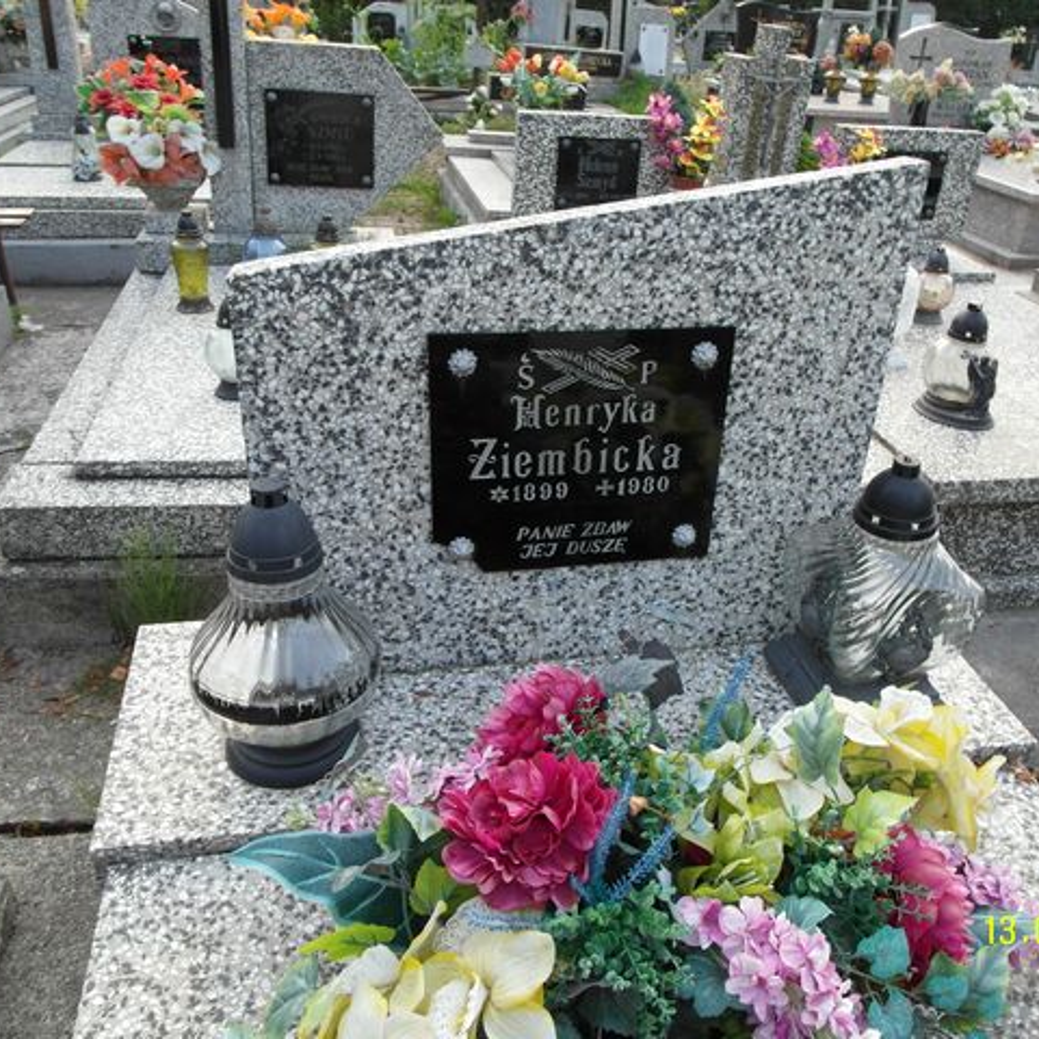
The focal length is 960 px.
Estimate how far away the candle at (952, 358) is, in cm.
218.9
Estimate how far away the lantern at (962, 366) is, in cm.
218.9
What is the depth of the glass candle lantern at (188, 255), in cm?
285.5
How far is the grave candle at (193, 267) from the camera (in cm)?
285.5
